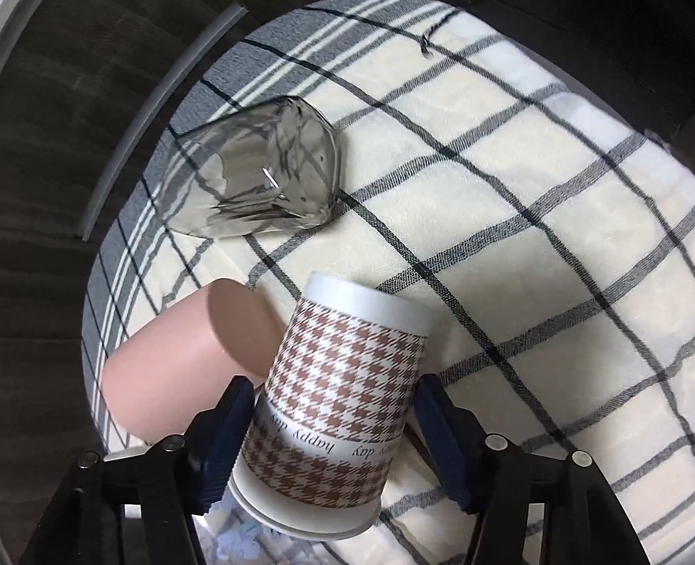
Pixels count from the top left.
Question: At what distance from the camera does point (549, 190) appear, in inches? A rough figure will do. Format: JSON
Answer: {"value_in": 5}

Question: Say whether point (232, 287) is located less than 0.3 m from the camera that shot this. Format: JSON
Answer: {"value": true}

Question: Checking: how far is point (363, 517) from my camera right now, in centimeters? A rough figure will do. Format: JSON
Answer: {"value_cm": 9}

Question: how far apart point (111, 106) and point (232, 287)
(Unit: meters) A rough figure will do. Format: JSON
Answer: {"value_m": 0.52}

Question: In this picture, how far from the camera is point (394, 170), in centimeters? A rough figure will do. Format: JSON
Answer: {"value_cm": 16}

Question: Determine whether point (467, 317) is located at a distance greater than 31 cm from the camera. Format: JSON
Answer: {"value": false}

